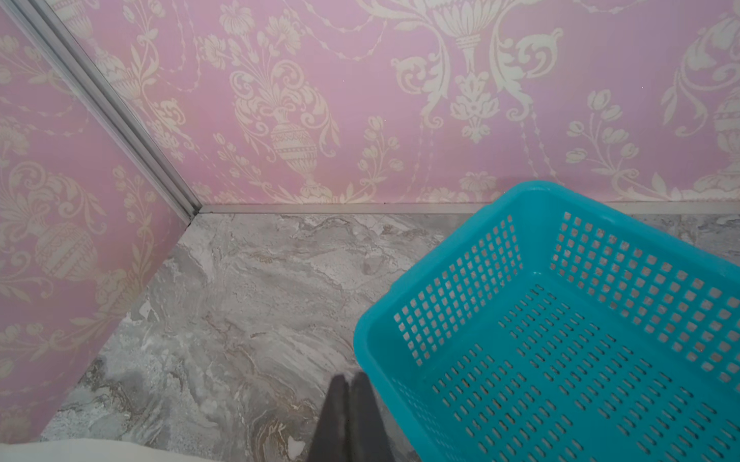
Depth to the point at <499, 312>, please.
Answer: About 40.7cm
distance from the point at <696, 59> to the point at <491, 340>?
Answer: About 32.7cm
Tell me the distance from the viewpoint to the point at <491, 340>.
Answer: About 39.2cm
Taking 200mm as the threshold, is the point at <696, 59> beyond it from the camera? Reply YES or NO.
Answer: YES
